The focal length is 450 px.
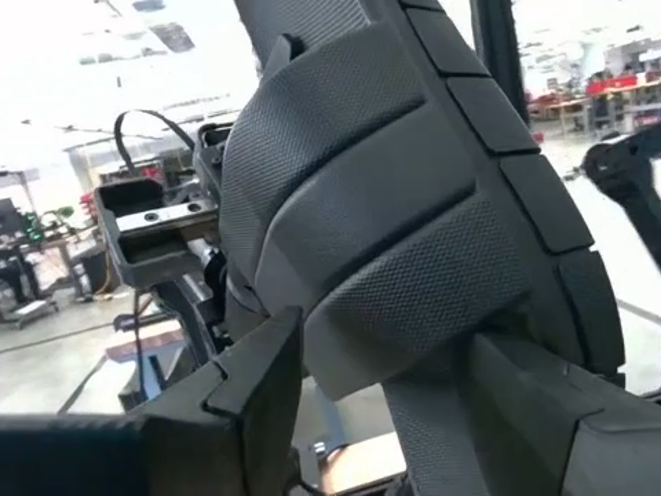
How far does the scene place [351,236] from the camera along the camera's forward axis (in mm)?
109

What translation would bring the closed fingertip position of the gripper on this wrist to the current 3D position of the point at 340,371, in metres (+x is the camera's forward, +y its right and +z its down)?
(0.009, -0.010, 0.013)

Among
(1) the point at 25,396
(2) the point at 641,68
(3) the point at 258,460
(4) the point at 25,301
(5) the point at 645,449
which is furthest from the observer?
(4) the point at 25,301

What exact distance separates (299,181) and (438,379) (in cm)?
6.2

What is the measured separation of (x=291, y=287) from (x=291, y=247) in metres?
0.01

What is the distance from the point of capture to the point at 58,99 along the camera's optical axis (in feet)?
15.26

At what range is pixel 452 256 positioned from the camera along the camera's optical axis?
0.321 ft

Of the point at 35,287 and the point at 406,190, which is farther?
the point at 35,287

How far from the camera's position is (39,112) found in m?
4.68

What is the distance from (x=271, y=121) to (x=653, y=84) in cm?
524.5

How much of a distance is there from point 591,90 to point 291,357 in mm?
5083

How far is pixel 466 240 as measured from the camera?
9.8cm

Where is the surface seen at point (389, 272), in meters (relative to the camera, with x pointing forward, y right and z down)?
(0.102, 0.013, 0.006)

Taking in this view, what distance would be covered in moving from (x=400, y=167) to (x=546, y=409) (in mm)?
64

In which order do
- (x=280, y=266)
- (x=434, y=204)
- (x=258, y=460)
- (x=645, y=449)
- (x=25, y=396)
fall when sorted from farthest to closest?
(x=25, y=396) → (x=280, y=266) → (x=434, y=204) → (x=258, y=460) → (x=645, y=449)

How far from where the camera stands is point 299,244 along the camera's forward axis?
12.0 cm

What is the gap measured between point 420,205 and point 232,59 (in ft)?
16.36

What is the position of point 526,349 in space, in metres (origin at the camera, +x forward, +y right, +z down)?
(0.079, 0.035, 0.018)

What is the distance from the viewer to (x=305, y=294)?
0.12 m

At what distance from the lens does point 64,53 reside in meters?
4.50

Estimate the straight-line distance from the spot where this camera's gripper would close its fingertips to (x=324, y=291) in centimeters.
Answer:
1.8

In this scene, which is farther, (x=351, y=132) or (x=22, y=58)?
(x=22, y=58)

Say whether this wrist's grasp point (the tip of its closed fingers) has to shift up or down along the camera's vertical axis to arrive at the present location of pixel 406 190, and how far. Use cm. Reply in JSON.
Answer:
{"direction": "up", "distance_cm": 3.4}

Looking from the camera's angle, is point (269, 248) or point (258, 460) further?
point (269, 248)

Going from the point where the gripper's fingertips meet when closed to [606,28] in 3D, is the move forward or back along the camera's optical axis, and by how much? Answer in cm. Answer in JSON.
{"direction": "forward", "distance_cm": 395.2}

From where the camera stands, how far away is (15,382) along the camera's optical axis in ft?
12.07

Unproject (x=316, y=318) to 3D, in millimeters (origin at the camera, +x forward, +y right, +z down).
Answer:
(115, -4, 18)
